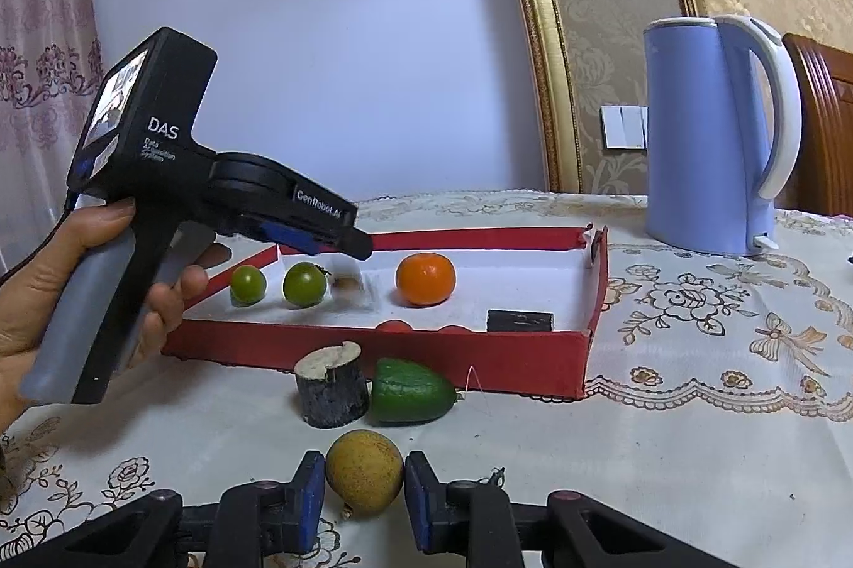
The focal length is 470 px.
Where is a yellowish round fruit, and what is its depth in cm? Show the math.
Position in the image: (365, 472)
Edges: (339, 436), (391, 502)
Size in the image = √((391 - 339)² + (502 - 436)²) = 84 px
Actual size ≈ 2.7 cm
Depth = focal length × actual size / size in the image = 470 × 2.7 / 84 = 15.1 cm
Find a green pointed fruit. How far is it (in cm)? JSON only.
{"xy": [411, 394], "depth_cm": 21.0}
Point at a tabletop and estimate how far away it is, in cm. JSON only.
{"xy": [684, 466], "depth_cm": 15.2}
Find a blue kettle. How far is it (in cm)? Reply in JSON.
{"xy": [709, 139], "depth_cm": 30.7}
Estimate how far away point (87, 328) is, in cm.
17.8
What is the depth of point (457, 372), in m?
0.228
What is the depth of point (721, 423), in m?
0.164
